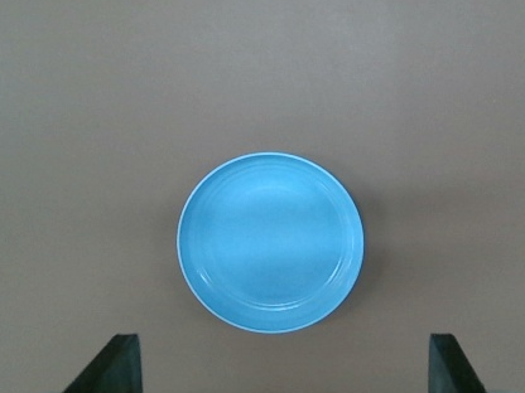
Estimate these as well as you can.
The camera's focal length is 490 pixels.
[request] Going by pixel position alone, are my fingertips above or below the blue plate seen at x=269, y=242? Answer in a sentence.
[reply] In the 2D image, the fingertips are below the blue plate seen at x=269, y=242.
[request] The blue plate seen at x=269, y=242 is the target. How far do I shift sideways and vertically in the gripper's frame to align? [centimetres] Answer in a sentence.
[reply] In the tool frame, pointing the fingers straight at the blue plate seen at x=269, y=242 calls for a shift of 4.3 centimetres left and 6.1 centimetres down.
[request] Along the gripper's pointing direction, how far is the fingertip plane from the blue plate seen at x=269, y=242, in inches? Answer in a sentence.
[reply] Measured along the approach axis, the fingertips are short of the blue plate seen at x=269, y=242 by 14.6 inches.
